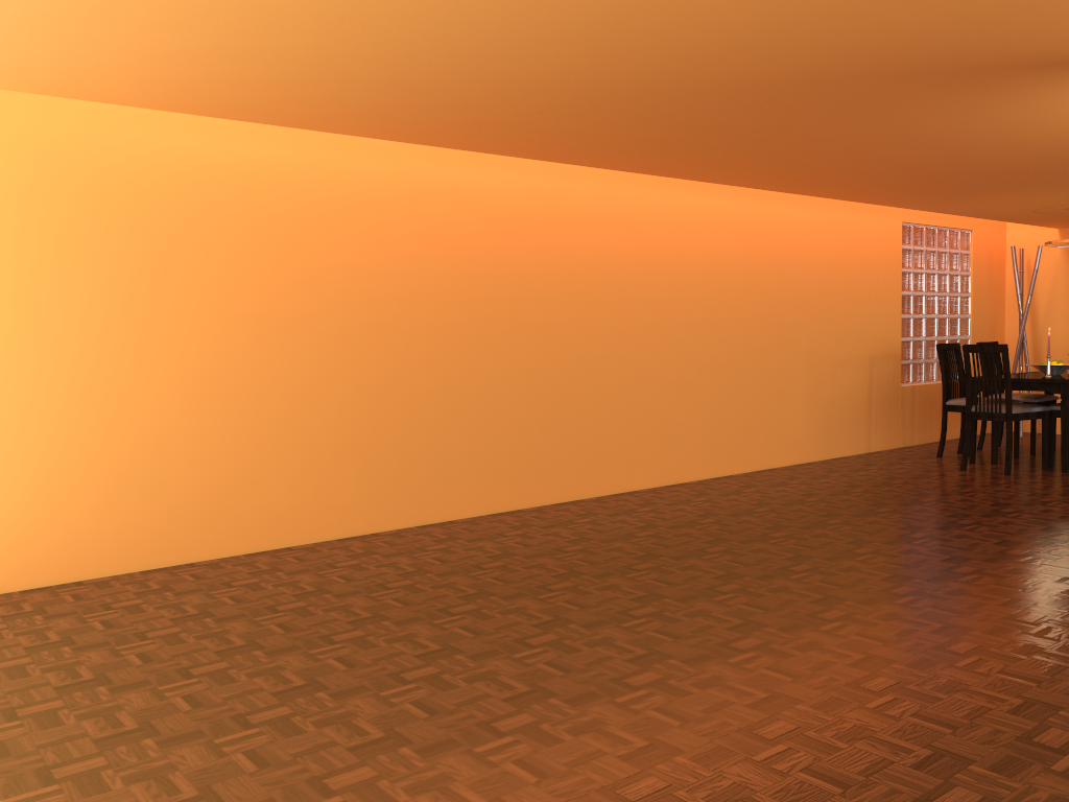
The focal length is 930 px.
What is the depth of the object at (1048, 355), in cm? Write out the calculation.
Endpoints: (1048, 330), (1048, 378)
Physical size ≈ 31.0 cm
Size in pixels = 378 − 330 = 48 px
Depth = focal length × physical size ÷ size in pixels = 930 × 31.0 ÷ 48 = 600.6 cm
